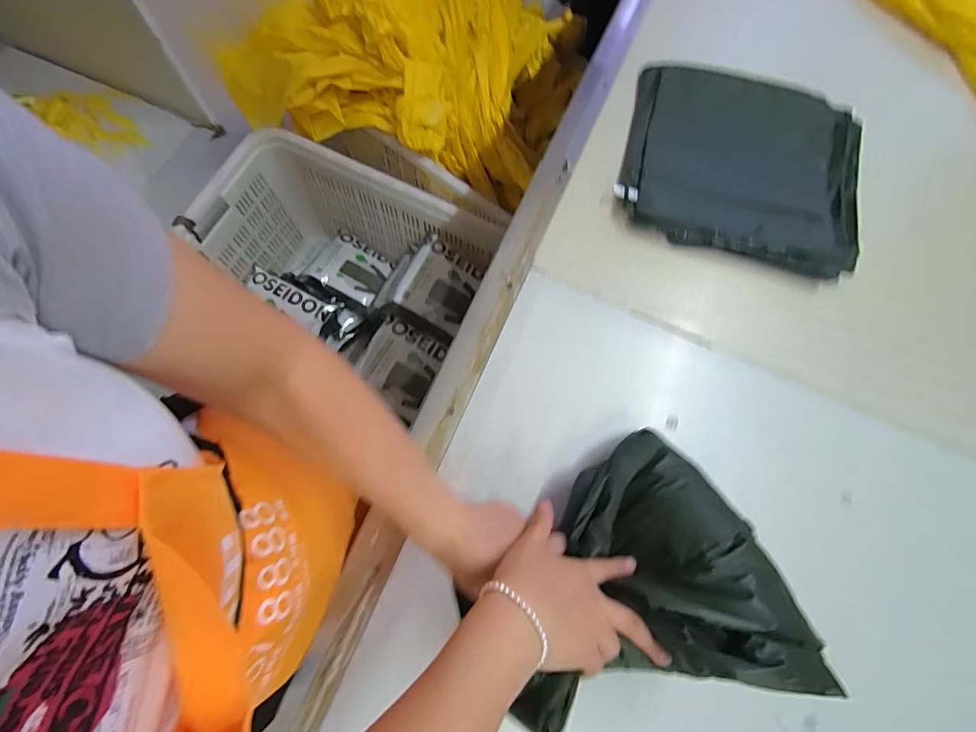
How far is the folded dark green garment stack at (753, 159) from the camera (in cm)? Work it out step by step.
Edge pixels: (623, 155), (858, 212)
Actual span ≈ 34.8 cm
Span in the image = √((858 - 623)² + (212 - 155)²) = 242 px
Focal length ≈ 440 px
Depth = focal length × actual span / span in the image = 440 × 34.8 / 242 = 63.3 cm
